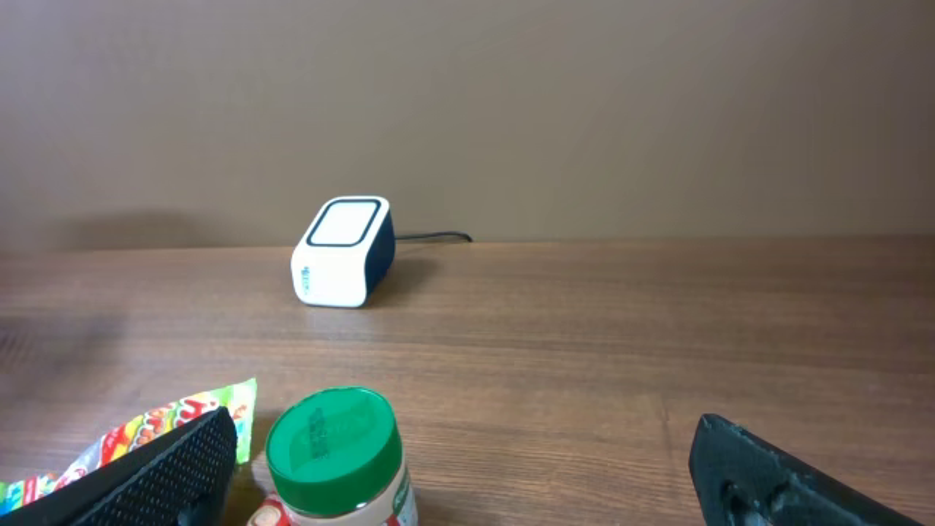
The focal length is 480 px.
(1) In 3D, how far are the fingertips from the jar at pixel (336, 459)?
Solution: Roughly 5.9 inches.
